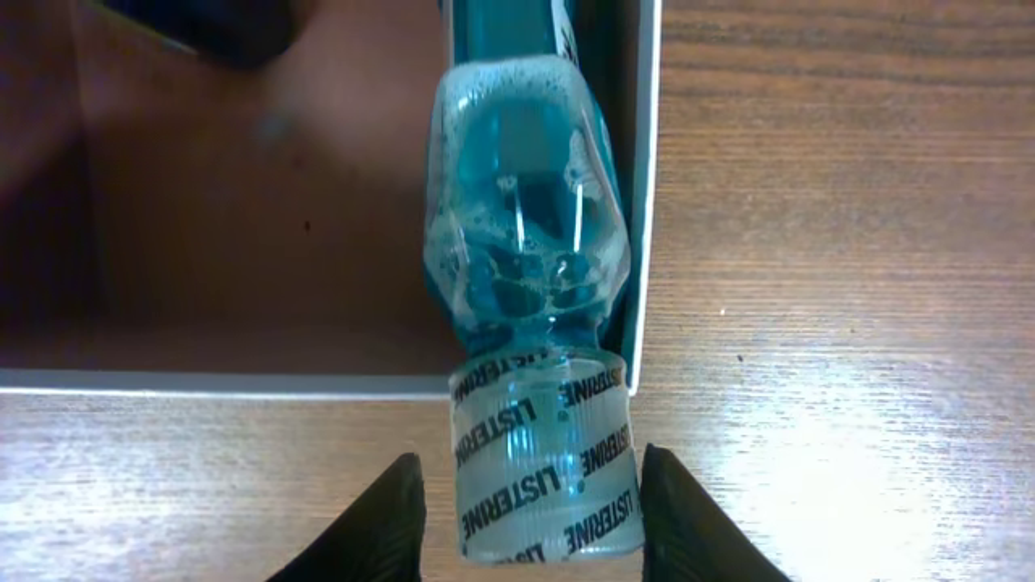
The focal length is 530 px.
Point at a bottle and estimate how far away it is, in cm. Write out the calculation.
Pixel: (526, 235)
Opposite edges: (428, 284), (627, 275)
Size in pixels = √((627 - 428)² + (284 - 275)²) = 199 px
Real size ≈ 3.5 cm
Depth = focal length × real size / size in pixels = 530 × 3.5 / 199 = 9.3 cm
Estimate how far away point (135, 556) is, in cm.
22.5
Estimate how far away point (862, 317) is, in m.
0.205
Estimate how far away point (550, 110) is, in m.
0.087
